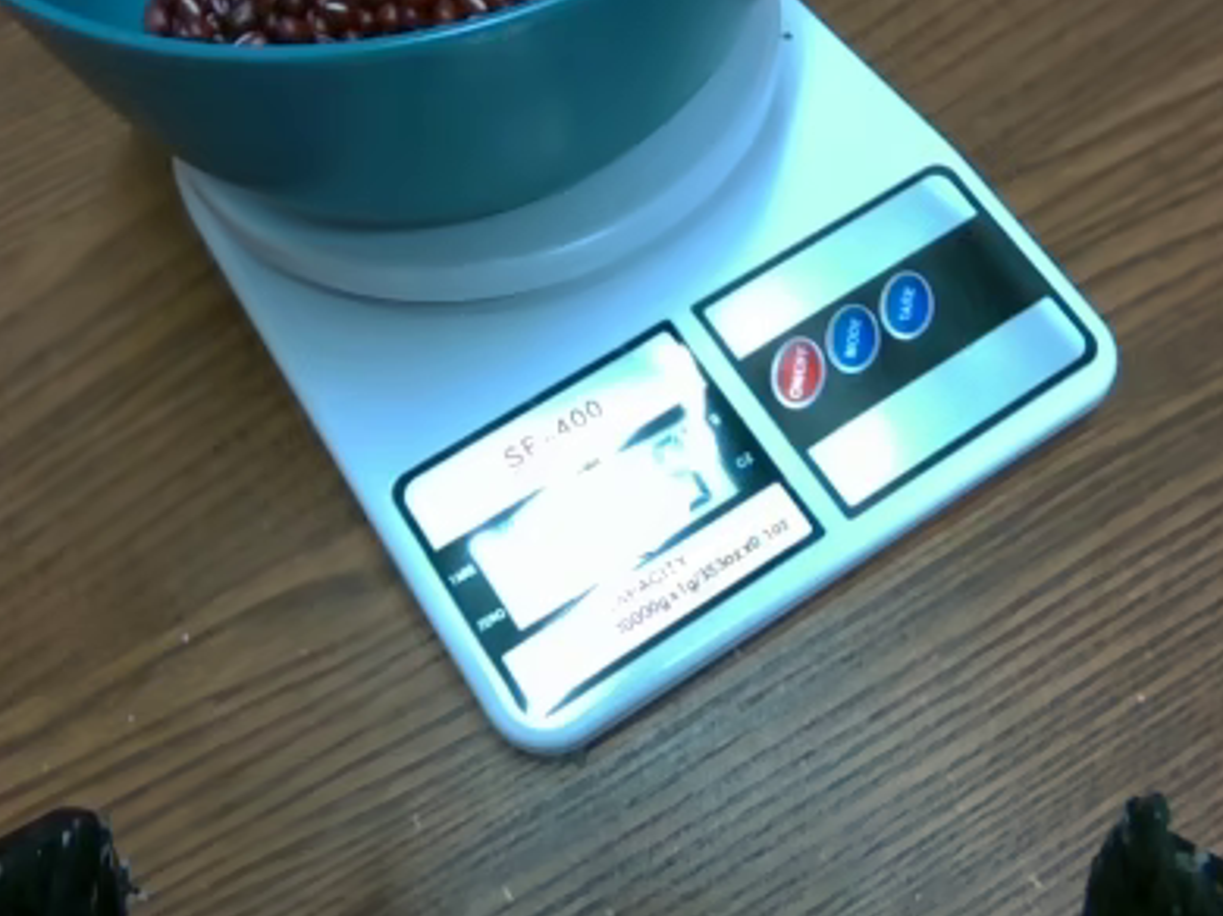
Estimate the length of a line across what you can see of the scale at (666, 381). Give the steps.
Physical size ≈ 15.0 cm
Opposite edges: (345, 477), (923, 123)
Apparent size = √((923 - 345)² + (477 - 123)²) = 678 px
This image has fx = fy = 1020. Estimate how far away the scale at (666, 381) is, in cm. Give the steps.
Depth = focal length × physical size / apparent size = 1020 × 15.0 / 678 = 22.6 cm
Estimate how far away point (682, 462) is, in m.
0.206
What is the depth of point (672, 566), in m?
0.199
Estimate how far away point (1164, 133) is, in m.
0.254
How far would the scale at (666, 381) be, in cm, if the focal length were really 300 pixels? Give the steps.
Depth = focal length × physical size / apparent size = 300 × 15.0 / 678 = 6.6 cm
